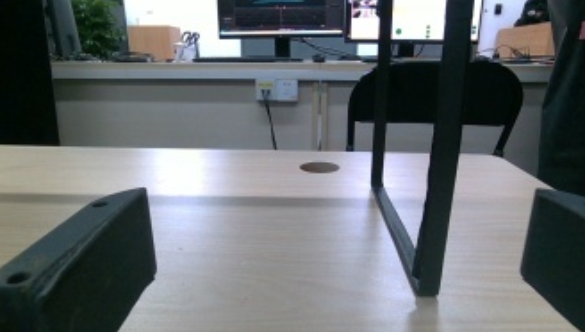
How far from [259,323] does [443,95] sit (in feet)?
0.531

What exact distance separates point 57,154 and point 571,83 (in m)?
1.330

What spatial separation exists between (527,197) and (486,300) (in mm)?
222

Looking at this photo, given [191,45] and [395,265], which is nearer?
[395,265]

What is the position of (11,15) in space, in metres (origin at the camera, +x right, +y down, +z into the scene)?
(-0.915, -0.491, 1.291)

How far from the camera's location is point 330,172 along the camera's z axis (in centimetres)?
48.8

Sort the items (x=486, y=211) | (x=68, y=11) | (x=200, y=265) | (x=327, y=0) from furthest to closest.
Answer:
(x=68, y=11) > (x=327, y=0) > (x=486, y=211) > (x=200, y=265)

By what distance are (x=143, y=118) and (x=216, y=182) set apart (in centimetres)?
131.8

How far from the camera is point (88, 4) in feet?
12.233

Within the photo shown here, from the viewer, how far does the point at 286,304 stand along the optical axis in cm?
23.1

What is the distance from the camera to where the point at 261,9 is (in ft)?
5.917

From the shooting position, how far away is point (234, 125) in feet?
5.304

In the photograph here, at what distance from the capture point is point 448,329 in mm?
208

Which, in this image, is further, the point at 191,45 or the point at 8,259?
the point at 191,45

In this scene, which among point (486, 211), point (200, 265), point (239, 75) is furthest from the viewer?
point (239, 75)

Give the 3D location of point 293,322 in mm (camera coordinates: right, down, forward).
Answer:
(1, 87, 214)

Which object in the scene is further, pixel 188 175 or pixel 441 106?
pixel 188 175

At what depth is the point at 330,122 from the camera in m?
1.607

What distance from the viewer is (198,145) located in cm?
165.1

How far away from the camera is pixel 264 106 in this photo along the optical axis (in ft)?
5.210

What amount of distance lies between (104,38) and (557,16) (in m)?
3.852

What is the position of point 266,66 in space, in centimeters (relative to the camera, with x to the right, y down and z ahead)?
(-10.2, -39.2, 155.5)

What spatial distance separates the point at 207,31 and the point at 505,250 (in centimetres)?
385.5
